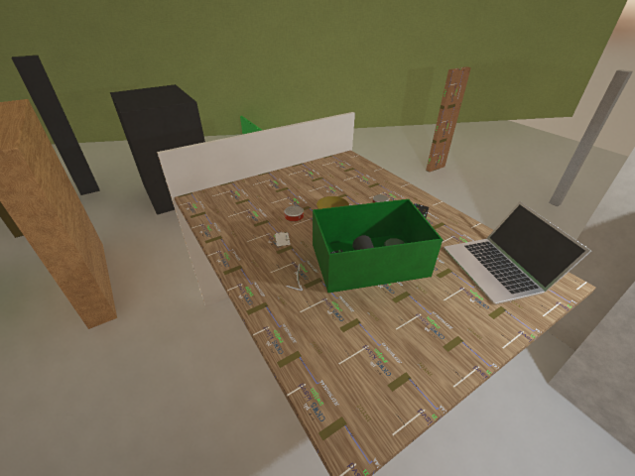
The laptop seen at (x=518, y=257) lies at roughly 1.197 m from the camera.
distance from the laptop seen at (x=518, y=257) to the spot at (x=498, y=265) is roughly 0.078 m
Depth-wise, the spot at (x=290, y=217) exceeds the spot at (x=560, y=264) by 0.339 m.
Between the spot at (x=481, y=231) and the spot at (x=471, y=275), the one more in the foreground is the spot at (x=471, y=275).
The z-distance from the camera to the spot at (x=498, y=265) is 1.197 m.
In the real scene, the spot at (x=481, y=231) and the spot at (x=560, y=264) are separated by 0.341 m, point to point.
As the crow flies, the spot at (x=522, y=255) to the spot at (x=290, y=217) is 0.905 m.
